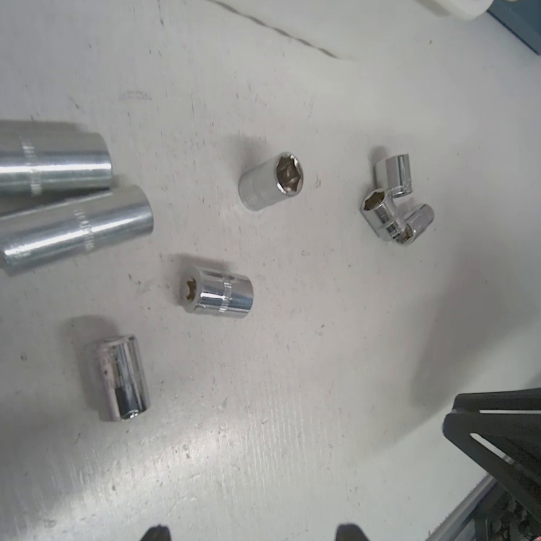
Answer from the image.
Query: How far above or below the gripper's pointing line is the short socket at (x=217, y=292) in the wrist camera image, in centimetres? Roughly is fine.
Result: up 3 centimetres
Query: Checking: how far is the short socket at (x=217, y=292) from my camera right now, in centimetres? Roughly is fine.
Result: 14 centimetres
